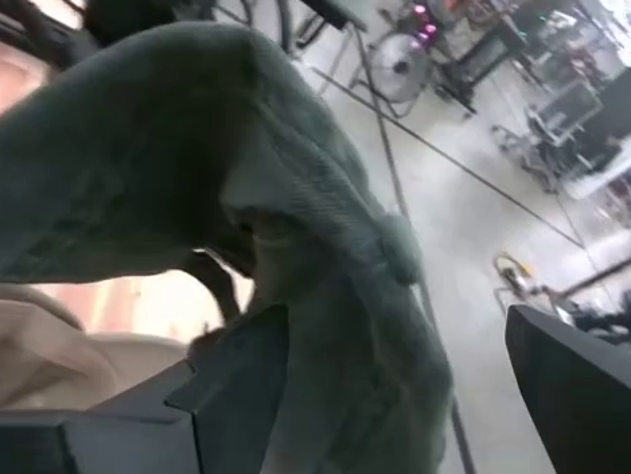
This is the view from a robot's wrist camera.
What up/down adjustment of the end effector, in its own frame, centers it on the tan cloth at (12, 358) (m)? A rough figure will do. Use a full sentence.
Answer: The up/down move of the end effector in its own frame that lines it up with the tan cloth at (12, 358) is 0.14 metres down.
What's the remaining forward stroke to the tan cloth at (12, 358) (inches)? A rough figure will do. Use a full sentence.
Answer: Moving straight along its axis, the tool tip reaches the level of the tan cloth at (12, 358) after 7 inches.
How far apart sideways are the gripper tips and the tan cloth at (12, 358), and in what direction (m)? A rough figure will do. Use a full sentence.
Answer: Measured left/right from the fingertips, the tan cloth at (12, 358) sits 0.27 metres to the left.
